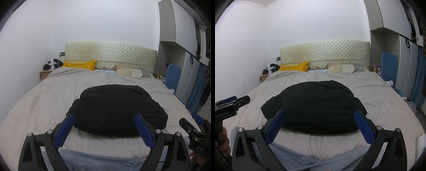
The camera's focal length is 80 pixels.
depth to the beige bed at <43, 100> (cm): 55.9
depth to the quilted headboard at <112, 55> (cm): 132.0
depth to the folded black puffy jacket at <116, 109> (cm): 34.8
depth to the surface at <134, 151> (cm): 28.5
depth to the surface at <105, 55> (cm): 132.6
depth to the surface at <135, 52> (cm): 124.5
